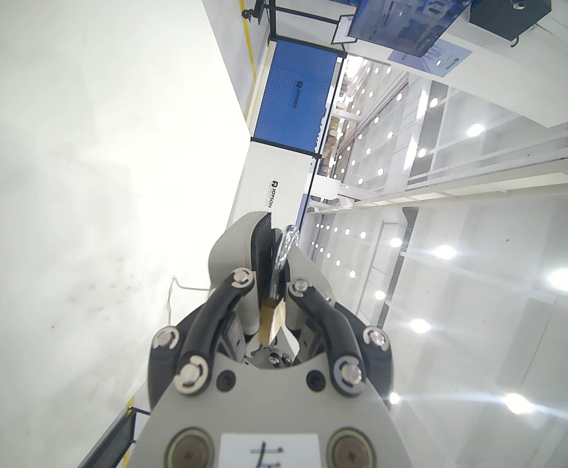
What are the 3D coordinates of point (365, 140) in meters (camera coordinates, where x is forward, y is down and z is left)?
(6.412, -2.884, -2.737)

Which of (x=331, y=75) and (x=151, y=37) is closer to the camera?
(x=151, y=37)

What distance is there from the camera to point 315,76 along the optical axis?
2.547 m

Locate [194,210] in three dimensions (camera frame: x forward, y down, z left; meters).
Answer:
(0.383, -0.044, 0.149)

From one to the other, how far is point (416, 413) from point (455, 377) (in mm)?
1034

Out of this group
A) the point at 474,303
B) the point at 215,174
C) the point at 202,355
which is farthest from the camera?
the point at 474,303

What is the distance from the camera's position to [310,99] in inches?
101.67

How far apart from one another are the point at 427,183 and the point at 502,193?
1281mm

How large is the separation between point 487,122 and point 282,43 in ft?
11.743

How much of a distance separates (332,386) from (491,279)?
4.508 m

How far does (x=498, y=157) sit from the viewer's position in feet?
10.242

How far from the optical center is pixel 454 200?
392.6cm

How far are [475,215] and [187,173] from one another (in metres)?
4.820

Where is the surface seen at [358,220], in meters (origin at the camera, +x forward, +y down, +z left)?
(6.518, -0.426, -2.548)

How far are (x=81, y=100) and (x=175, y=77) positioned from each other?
4.63 inches

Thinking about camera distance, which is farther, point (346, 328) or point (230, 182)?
point (230, 182)

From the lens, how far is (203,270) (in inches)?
22.63

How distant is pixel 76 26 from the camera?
11.2cm

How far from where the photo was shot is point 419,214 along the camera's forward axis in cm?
462.2

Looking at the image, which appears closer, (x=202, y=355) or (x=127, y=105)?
(x=202, y=355)

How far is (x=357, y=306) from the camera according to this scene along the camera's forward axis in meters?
5.655

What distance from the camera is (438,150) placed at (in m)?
4.155

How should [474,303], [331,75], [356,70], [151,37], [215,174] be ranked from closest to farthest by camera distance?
[151,37], [215,174], [331,75], [474,303], [356,70]
